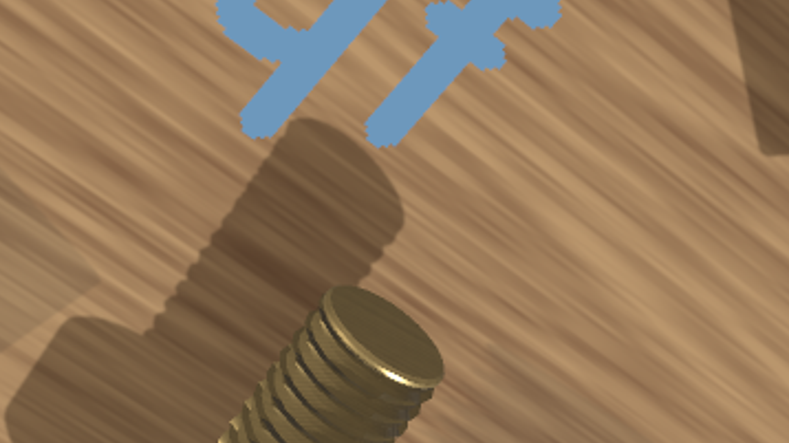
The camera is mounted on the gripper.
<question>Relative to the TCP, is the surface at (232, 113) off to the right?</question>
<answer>no</answer>
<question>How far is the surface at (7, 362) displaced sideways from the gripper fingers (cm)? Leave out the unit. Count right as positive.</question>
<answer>-3.1</answer>
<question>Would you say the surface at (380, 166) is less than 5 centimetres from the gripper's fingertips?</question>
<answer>yes</answer>
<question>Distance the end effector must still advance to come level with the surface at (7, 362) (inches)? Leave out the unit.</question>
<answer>0.6</answer>
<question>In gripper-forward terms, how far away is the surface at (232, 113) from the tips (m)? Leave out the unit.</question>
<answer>0.017</answer>
